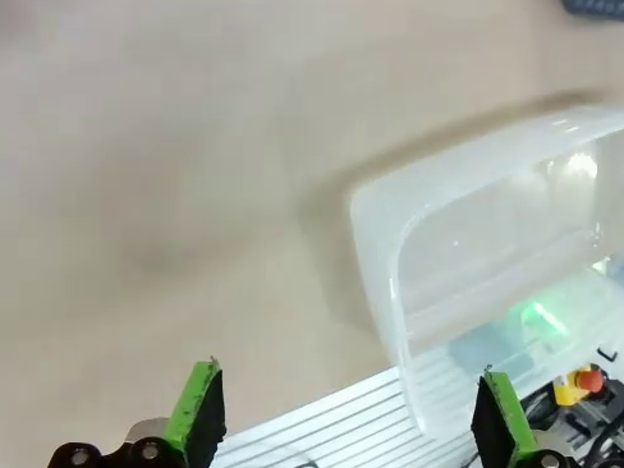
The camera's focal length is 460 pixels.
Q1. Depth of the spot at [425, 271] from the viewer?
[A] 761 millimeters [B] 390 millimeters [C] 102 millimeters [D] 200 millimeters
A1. B

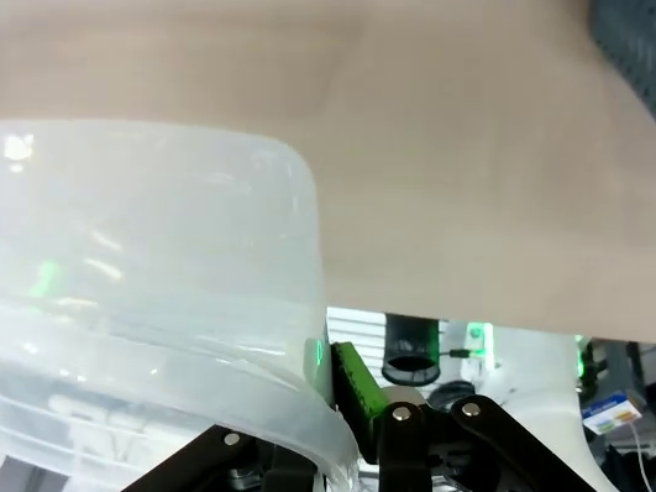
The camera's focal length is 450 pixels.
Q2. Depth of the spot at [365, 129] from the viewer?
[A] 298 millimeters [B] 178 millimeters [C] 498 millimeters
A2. A

